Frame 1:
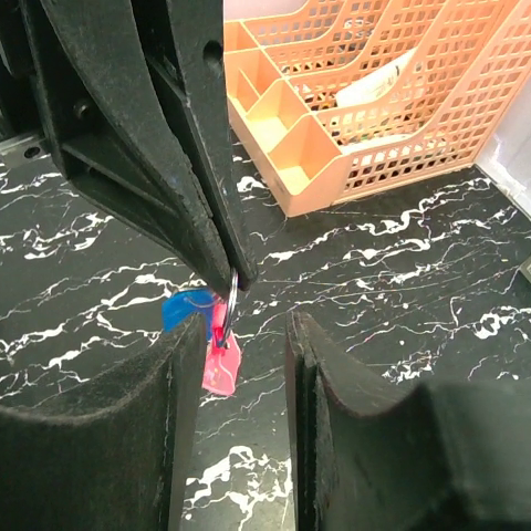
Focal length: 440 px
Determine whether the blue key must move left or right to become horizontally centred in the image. right
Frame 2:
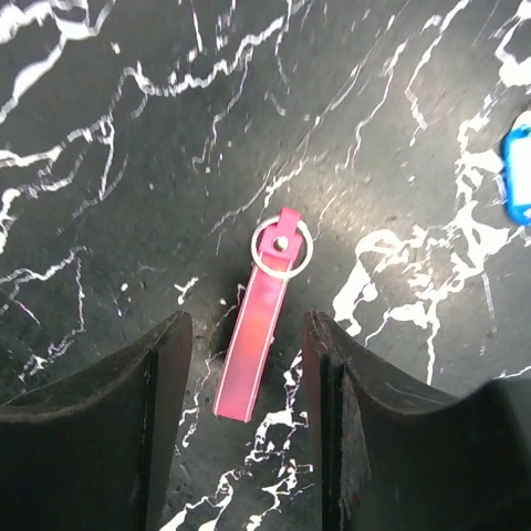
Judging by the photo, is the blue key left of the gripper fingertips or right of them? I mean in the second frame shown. right
